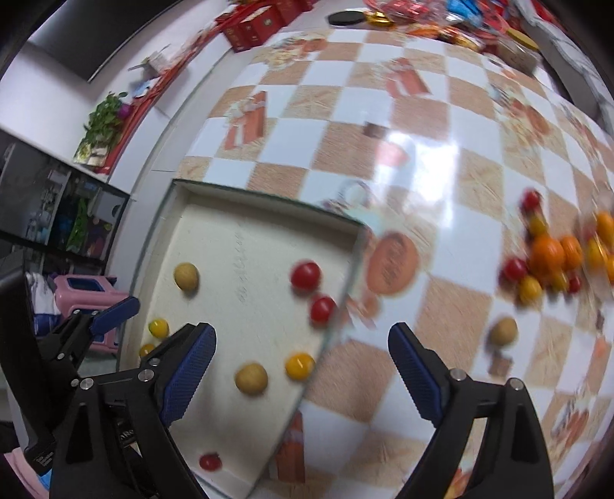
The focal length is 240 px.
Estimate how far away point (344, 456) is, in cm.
15.3
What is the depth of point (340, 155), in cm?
21.0
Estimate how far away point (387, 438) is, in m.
0.147
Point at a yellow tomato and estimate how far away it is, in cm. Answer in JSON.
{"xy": [300, 365], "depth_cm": 16.4}
